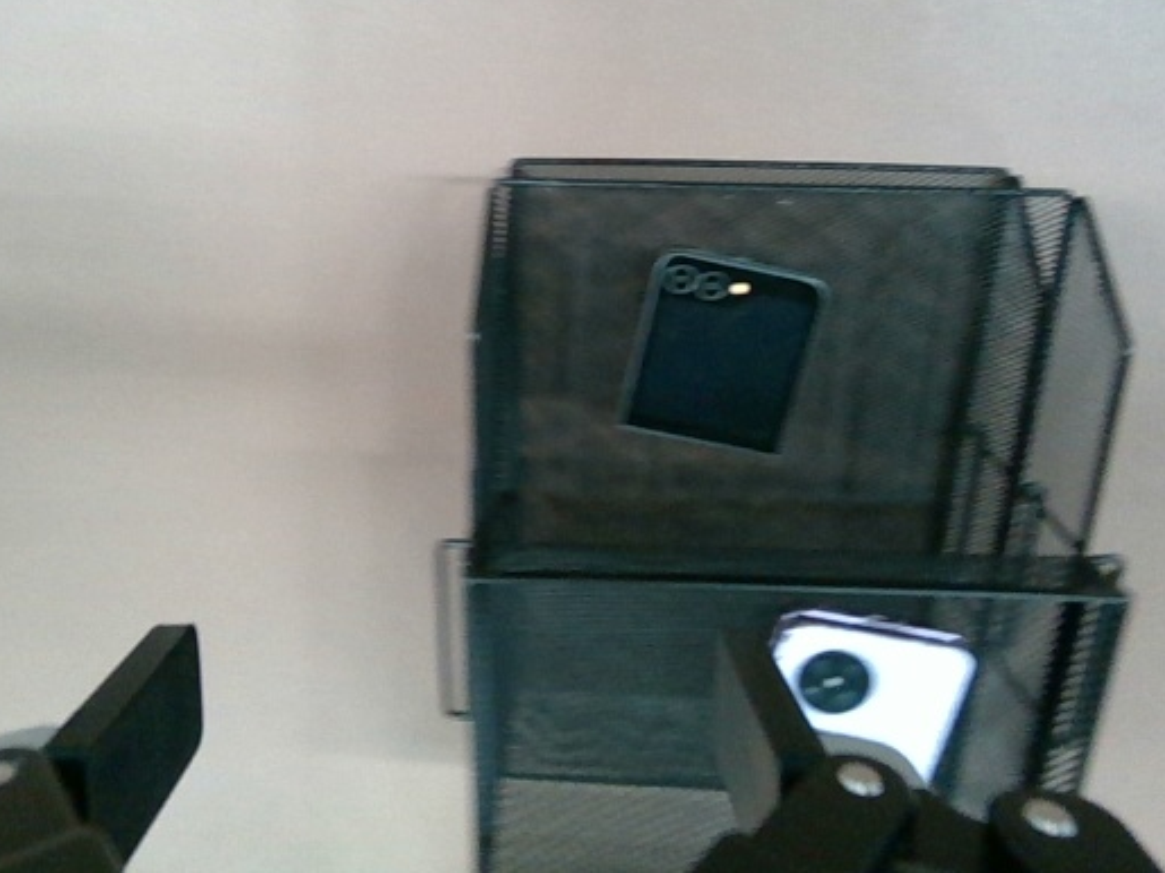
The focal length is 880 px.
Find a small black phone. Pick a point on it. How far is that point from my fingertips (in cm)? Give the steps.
Where the fingertips would meet: pixel (465, 652), depth ~ 16.4 cm
Small black phone: pixel (727, 324), depth ~ 36.9 cm
Forward = object depth - fingertip depth = 36.9 - 16.4 = 20.5 cm
Right of the fingertips ~ 9.7 cm
Down from the fingertips ~ -6.4 cm
Distance = sqrt(forward**2 + right**2 + down**2) = sqrt(20.5**2 + 9.7**2 + (-6.4)**2) = 23.6 cm
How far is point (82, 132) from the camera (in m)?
0.443
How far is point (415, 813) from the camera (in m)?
0.572
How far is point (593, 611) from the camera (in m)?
0.509
